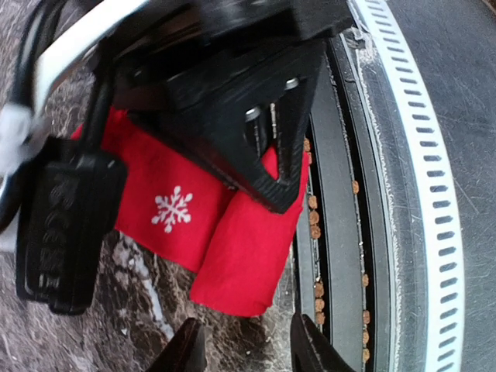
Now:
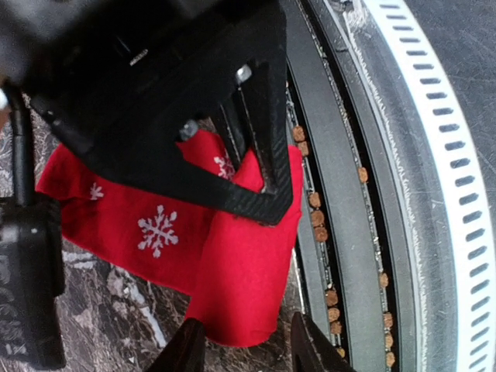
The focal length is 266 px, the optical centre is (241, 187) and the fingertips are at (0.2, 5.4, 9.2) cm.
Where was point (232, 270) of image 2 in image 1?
[245, 244]
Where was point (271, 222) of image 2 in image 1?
[279, 210]
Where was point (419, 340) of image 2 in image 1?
[393, 338]
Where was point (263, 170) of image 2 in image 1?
[280, 165]
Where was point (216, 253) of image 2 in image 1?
[232, 229]
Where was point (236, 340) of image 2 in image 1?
[239, 309]
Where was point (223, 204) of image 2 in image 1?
[253, 182]
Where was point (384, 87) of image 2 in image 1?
[382, 117]
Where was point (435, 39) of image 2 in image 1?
[430, 83]
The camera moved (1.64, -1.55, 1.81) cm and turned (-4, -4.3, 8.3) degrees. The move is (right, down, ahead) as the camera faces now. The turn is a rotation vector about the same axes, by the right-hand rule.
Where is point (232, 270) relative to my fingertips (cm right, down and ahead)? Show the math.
In image 1: (245, 244)
Lens distortion: small
Without the rotation = (245, 244) rotated by (4, 4.3, -8.3) degrees = (272, 223)
Parallax in y = 223 - 270 = -47 px
Pixels from centre = 223 - 187 = 36 px
Depth = (focal length * move down - pixels from centre * move ahead) / parallax = (266 * (-1.55) - 36 * 1.81) / (-47) = (-412.3 - 65.16) / (-47) = -477.46 / (-47) = 10.2 cm
Right of the camera: about -0.4 cm
Down from the camera: about 3.3 cm
Offset = (right, down, depth) - fingertips = (-0.4, 3.3, 10.2) - (0.2, 5.4, 9.2) = (-0.6, -2.1, 1.0) cm
Between the fingers? no
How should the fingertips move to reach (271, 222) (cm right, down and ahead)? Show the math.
In image 1: (279, 210)
Lens distortion: small
Without the rotation = (279, 210) rotated by (4, 4.3, -8.3) degrees = (301, 184)
Parallax in y = 184 - 222 = -38 px
Pixels from centre = 184 - 187 = -3 px
Depth = (focal length * move down - pixels from centre * move ahead) / parallax = (266 * (-1.55) - (-3) * 1.81) / (-38) = (-412.3 - (-5.43)) / (-38) = -406.87 / (-38) = 10.7 cm
Right of the camera = (x - centre x) * depth / focal length = (271 - 241) * 10.7 / 266 = 1.2 cm
Down from the camera = (y - centre y) * depth / focal length = (222 - 187) * 10.7 / 266 = 1.4 cm
Offset = (right, down, depth) - fingertips = (1.2, 1.4, 10.7) - (0.2, 5.4, 9.2) = (1.0, -4.0, 1.5) cm
Between the fingers? no
